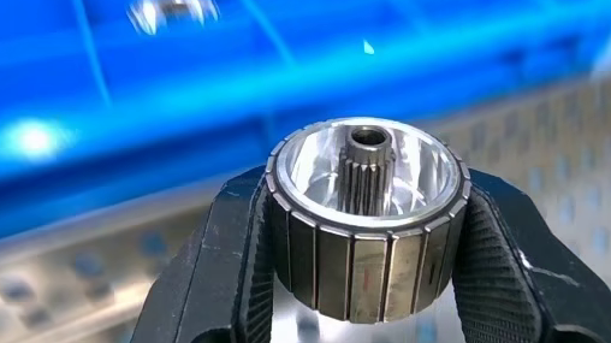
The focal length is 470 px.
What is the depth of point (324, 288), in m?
0.08
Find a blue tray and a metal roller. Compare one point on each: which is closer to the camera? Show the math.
Blue tray: pixel (179, 122), depth ≈ 11.5 cm
Metal roller: pixel (369, 194), depth ≈ 8.0 cm
Comparison: 8.0 < 11.5
Answer: metal roller
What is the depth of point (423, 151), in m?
0.09
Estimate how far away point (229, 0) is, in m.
0.20
